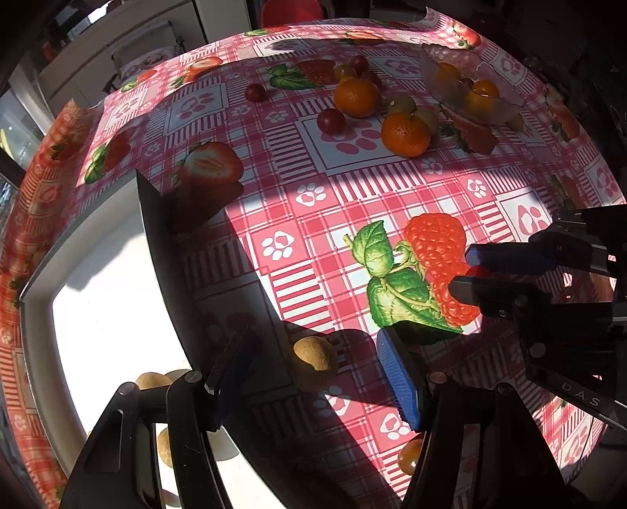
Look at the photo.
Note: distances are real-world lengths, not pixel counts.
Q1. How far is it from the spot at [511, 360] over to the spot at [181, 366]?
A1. About 21.0cm.

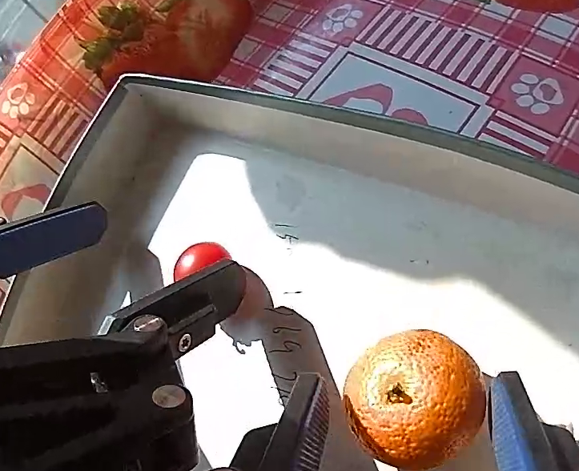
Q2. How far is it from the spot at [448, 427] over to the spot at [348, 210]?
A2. About 8.4cm.

